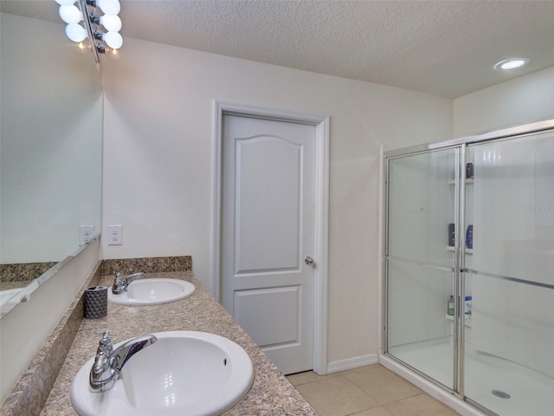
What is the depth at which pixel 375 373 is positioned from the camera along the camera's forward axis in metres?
2.54

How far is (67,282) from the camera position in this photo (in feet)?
3.36

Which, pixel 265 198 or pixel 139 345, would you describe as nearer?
pixel 139 345

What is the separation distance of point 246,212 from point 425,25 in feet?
5.28

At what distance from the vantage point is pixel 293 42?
6.72 feet

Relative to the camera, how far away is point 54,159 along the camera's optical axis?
2.78ft

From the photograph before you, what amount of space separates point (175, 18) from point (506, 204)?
2.31 metres

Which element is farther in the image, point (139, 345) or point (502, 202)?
point (502, 202)

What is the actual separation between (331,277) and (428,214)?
924mm

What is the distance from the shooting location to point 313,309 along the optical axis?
2.56m

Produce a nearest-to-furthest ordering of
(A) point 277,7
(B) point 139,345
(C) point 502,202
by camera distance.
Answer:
(B) point 139,345 → (A) point 277,7 → (C) point 502,202

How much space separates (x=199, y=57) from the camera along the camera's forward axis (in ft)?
7.13

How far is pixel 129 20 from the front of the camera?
1810mm

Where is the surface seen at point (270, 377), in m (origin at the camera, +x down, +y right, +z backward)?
(0.42, -0.02, -0.80)

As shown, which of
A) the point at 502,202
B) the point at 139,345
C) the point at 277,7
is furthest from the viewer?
the point at 502,202

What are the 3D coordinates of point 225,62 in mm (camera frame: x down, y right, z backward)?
(-1012, -359, -2242)

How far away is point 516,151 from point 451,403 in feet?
5.44

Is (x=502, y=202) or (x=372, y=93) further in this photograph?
(x=372, y=93)

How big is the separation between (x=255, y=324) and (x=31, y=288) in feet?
6.36

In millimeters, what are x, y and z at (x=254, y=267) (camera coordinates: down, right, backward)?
(442, -164, -2393)

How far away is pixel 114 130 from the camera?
1.96 metres

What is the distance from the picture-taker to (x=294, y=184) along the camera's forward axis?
2502mm

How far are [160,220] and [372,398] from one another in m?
1.87
